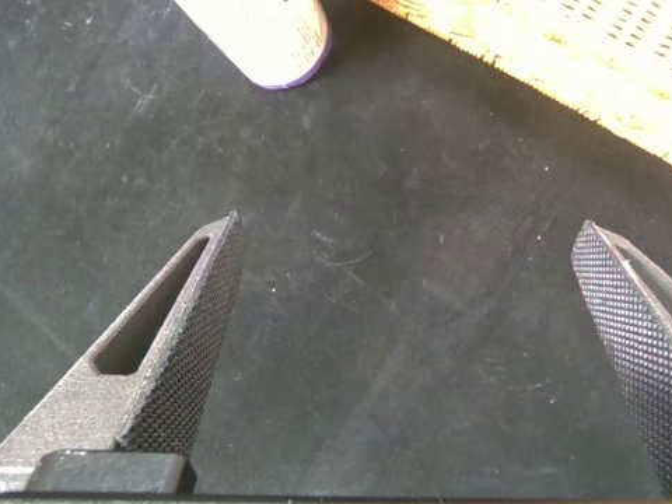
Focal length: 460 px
Question: Compared with the surface at (532, 226), is the surface at (3, 76) farther from the camera? Reply YES or NO.
Answer: YES

Question: Check whether the distance from the camera to the surface at (494, 454) exceeds 100 millimeters. Reply YES or NO.
Answer: YES

Question: What's the camera depth reading for the surface at (129, 62)?
Answer: 335 millimeters

Question: How far is the surface at (34, 192) from me, looking through this camera?
Answer: 347 millimeters

